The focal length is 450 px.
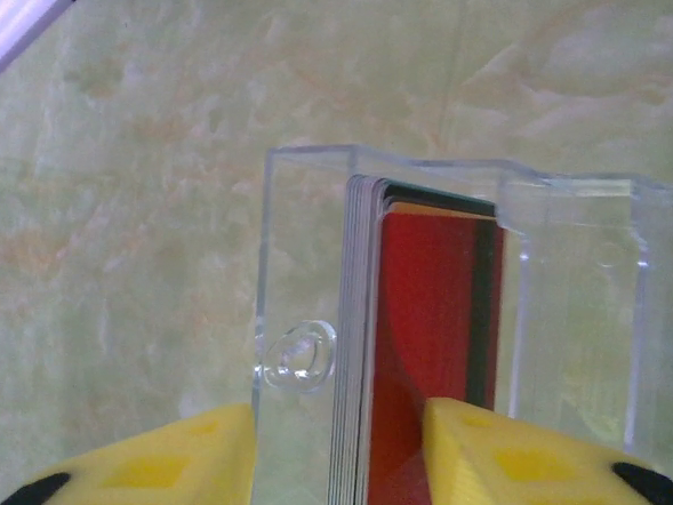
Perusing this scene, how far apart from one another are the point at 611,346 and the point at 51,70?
422mm

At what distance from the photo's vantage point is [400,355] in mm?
86

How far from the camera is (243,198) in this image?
23.8cm

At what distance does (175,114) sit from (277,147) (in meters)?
0.087

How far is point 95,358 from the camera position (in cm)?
31.7

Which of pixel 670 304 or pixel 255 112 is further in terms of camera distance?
pixel 255 112

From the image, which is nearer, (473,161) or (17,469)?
(473,161)

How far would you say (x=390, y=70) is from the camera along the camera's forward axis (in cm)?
19.1

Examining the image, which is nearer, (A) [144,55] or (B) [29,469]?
(A) [144,55]

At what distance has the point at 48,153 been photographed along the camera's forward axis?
355mm

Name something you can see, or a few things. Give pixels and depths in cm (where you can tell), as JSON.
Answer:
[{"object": "clear box", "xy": [568, 305]}, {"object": "credit cards", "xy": [425, 350], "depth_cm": 9.2}]

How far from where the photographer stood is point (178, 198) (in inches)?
10.49

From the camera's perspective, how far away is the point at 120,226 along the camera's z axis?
30.0cm

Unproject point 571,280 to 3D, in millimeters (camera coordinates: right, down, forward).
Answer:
(82, 10, 154)

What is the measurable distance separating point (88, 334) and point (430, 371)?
0.306 metres

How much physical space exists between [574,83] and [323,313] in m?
0.136

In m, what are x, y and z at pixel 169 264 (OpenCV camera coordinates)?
(-0.102, 0.007, 0.271)

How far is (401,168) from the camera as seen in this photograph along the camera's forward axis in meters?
0.188
